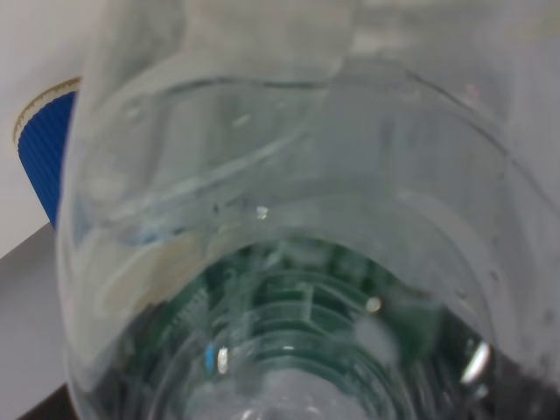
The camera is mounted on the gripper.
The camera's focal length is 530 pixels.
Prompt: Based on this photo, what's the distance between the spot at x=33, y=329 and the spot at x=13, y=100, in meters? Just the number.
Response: 0.211

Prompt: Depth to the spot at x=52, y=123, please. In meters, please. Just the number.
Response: 0.238

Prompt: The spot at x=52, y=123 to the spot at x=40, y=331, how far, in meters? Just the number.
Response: 0.196

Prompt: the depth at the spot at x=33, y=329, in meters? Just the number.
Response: 0.375

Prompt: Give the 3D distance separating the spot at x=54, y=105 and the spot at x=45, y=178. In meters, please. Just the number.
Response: 0.034

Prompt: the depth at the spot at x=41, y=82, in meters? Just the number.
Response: 0.222

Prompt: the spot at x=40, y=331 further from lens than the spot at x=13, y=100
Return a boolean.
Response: True

